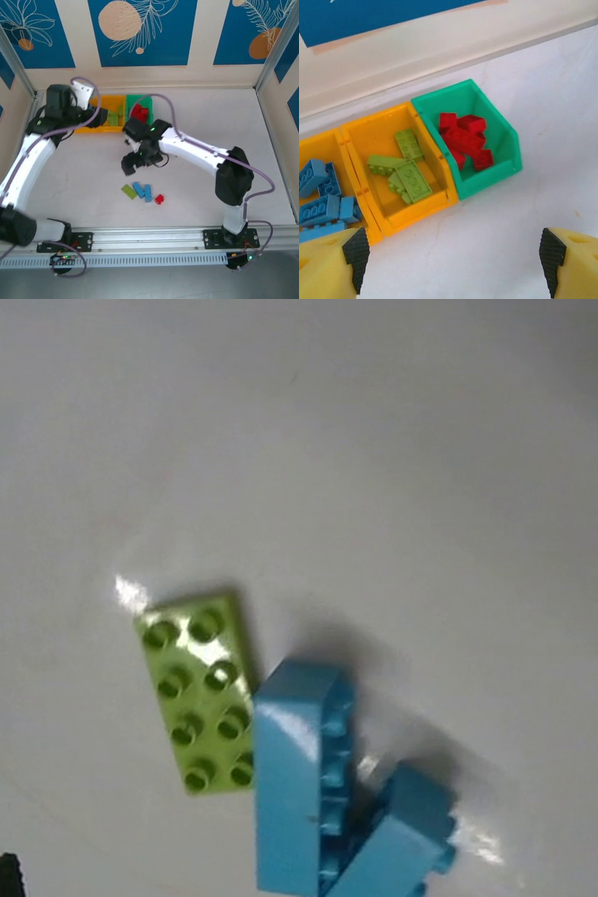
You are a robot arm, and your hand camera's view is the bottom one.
(1) If the end effector travels 6 cm straight along where it's pointed, does it stop short of the green brick located at column 201, row 694?
1) No
2) Yes
Solution: 2
(2) Which way should I jog the tool to line it up with the green brick located at column 201, row 694, left or right?
1) left
2) right
Solution: 1
